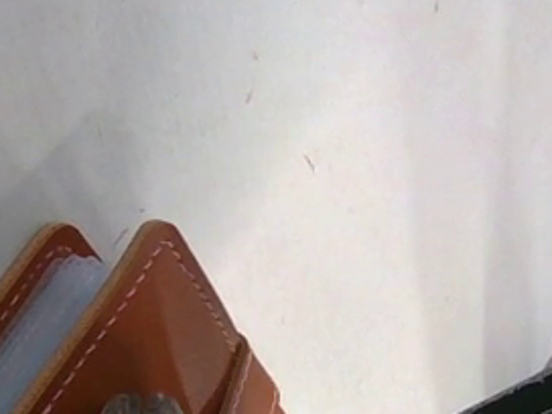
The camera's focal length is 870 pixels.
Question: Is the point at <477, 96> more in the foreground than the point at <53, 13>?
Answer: No.

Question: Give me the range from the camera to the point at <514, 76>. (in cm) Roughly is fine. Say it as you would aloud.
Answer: Thirty-four centimetres.

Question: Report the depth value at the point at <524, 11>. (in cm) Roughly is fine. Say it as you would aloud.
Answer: Thirty-four centimetres.

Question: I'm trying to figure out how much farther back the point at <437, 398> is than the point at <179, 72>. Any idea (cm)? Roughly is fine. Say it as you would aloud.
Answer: Sixteen centimetres.

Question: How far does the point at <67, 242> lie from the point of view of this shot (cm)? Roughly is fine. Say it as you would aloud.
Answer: Sixteen centimetres.

